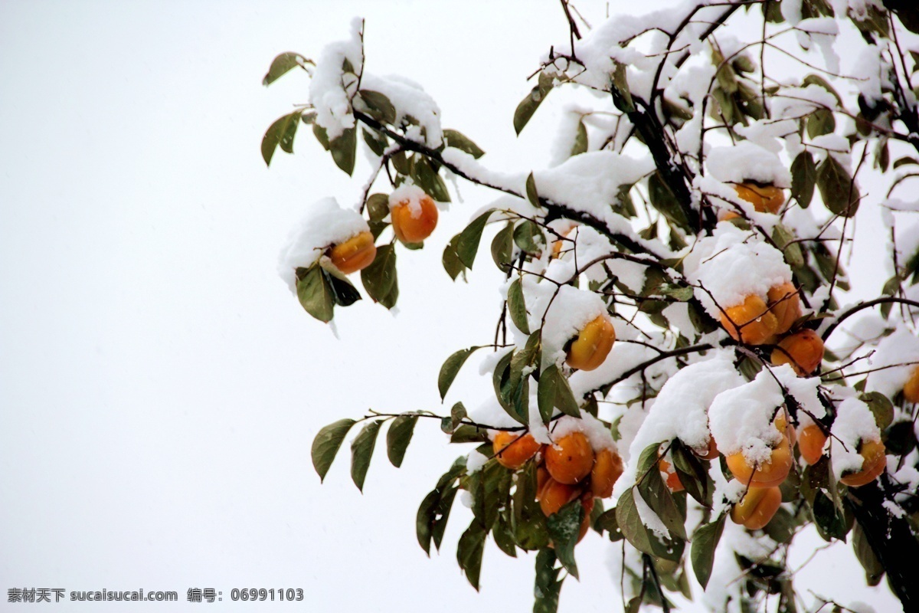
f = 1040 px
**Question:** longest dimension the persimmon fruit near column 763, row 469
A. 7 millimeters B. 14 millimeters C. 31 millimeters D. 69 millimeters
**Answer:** D.

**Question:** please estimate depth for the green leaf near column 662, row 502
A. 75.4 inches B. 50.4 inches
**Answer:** B.

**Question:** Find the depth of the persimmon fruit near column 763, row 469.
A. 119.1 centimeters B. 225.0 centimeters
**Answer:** A.

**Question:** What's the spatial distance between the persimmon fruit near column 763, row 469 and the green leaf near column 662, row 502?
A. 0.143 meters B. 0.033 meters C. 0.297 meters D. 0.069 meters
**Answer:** A.

